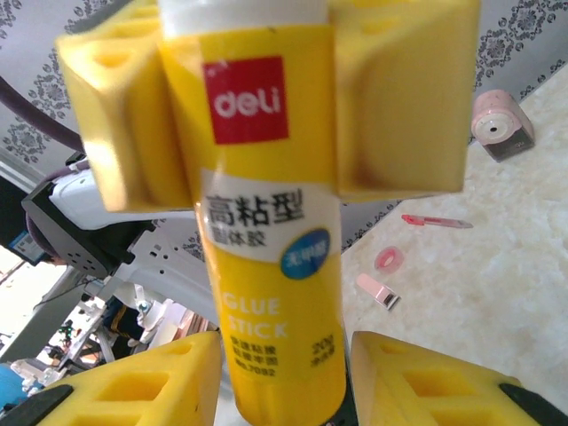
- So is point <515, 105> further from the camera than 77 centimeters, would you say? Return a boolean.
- False
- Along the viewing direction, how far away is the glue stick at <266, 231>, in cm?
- 5.2 centimeters
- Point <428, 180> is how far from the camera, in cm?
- 5.4 centimeters
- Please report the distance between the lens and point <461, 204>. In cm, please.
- 53.7 centimeters
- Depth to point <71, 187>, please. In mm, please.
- 316 millimeters
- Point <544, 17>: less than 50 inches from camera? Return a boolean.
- True
